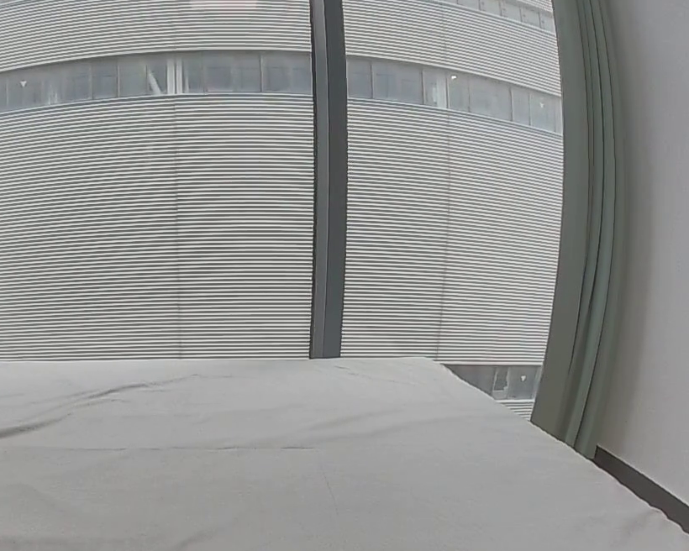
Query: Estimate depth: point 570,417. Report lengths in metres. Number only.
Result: 1.685
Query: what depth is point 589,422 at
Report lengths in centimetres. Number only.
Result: 164.5
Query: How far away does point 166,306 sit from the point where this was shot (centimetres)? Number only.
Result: 142.4
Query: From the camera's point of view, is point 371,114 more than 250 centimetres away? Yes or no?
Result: No.
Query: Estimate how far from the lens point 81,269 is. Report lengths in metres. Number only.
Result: 1.314
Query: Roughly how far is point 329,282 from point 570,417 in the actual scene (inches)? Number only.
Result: 43.3
